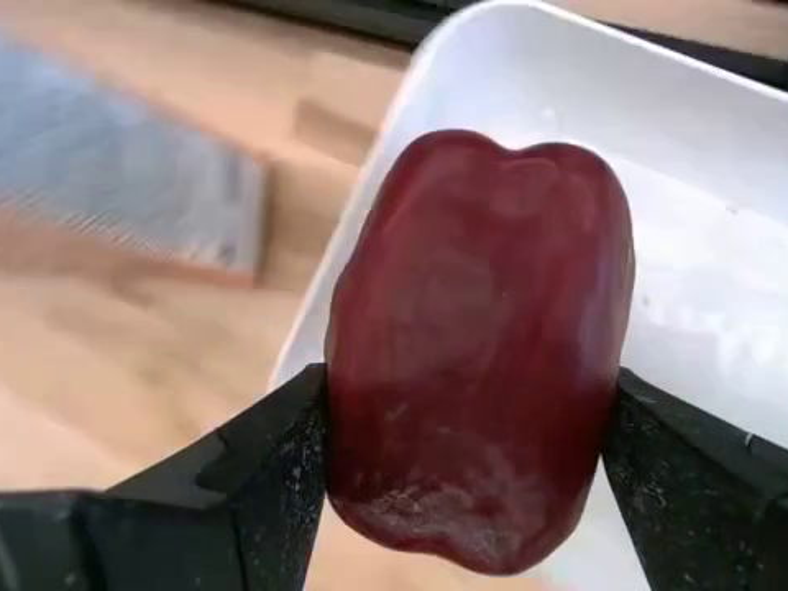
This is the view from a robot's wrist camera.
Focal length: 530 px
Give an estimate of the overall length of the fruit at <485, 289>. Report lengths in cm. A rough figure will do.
7 cm
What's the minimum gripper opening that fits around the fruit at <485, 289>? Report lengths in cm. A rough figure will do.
5 cm
